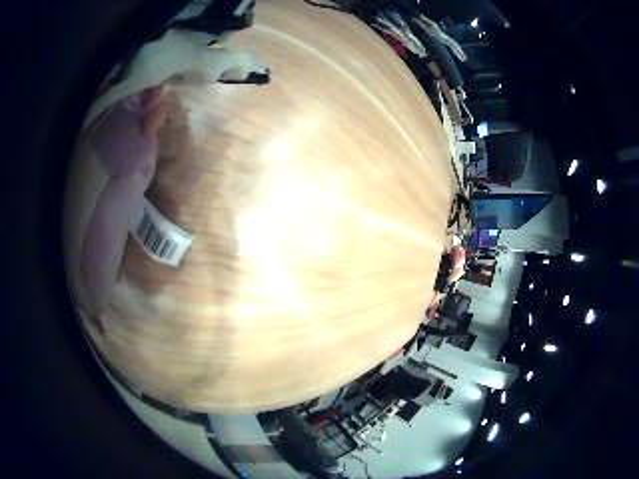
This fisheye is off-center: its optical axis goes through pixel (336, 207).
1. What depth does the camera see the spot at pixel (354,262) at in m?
0.163
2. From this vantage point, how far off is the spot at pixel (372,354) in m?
0.224
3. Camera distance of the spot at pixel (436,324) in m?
2.660
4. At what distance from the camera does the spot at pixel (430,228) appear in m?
0.309
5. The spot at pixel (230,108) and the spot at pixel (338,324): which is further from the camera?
spot at pixel (338,324)
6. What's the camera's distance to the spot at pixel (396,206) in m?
0.206
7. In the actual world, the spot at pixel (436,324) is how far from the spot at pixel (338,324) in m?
4.249
